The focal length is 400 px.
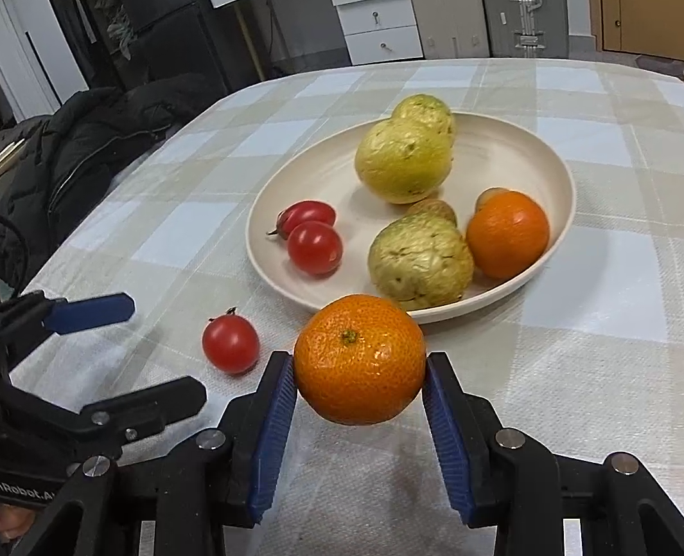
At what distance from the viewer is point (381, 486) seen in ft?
0.45

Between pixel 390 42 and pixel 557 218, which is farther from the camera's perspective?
pixel 390 42

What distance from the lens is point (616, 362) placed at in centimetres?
13.9

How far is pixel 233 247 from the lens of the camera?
0.28 metres

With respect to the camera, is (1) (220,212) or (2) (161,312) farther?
(1) (220,212)

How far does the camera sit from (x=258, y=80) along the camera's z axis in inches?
83.89

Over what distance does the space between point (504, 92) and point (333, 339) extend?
0.35 meters

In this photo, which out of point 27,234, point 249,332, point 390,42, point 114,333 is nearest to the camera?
point 249,332

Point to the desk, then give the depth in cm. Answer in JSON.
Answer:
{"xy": [660, 369], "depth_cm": 12.8}

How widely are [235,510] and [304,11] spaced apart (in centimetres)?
246.2

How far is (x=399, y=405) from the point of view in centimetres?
11.2

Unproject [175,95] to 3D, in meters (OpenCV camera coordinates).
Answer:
(-0.419, -0.450, 0.844)

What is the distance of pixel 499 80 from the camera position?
14.56 inches

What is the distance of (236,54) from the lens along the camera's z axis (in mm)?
1937

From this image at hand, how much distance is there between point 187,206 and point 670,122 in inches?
18.31

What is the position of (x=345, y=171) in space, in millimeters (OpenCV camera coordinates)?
(2, -79, 289)

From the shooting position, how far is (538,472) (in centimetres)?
6.5

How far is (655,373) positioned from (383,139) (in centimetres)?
18.7
